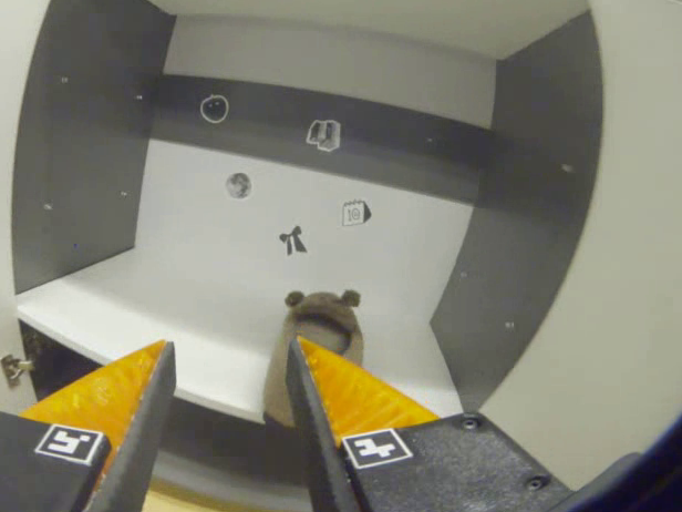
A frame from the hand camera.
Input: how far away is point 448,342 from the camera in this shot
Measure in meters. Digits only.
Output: 0.42
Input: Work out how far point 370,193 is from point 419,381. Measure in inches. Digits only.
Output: 11
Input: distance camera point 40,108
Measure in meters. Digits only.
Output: 0.22
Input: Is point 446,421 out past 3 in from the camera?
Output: Yes.
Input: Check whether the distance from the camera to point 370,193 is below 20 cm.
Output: No.
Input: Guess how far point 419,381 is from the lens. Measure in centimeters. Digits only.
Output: 38
